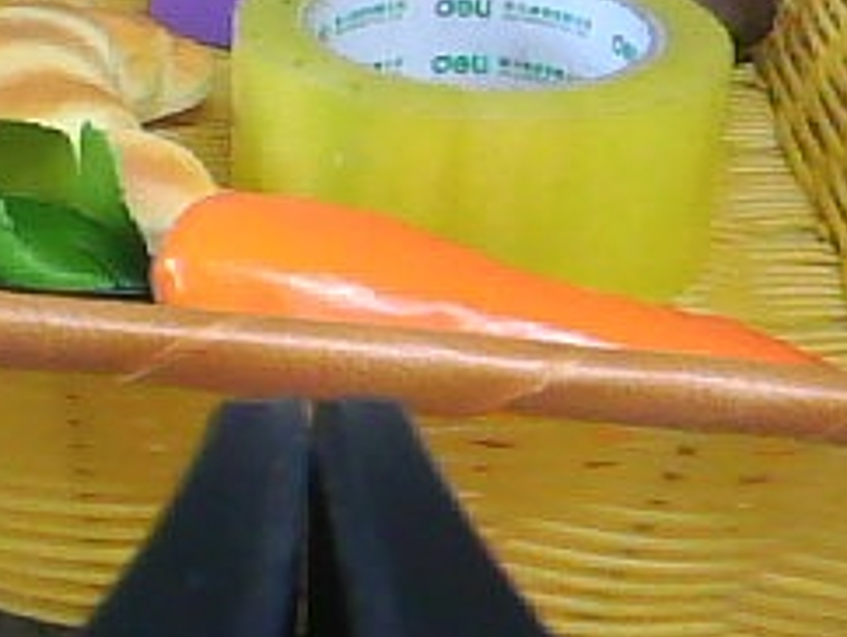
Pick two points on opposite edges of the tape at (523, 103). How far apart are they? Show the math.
Physical size ≈ 10.5 cm
Opposite edges: (237, 36), (719, 156)
Size in pixels = √((719 − 237)² + (156 − 36)²) = 497 px
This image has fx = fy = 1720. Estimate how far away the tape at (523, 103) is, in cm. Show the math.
Depth = focal length × physical size ÷ size in pixels = 1720 × 10.5 ÷ 497 = 36.3 cm
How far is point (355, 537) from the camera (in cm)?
9.2
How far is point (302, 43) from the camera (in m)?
0.37
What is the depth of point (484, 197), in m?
0.34
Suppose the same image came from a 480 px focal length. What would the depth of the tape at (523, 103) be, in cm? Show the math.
Depth = focal length × physical size ÷ size in pixels = 480 × 10.5 ÷ 497 = 10.1 cm
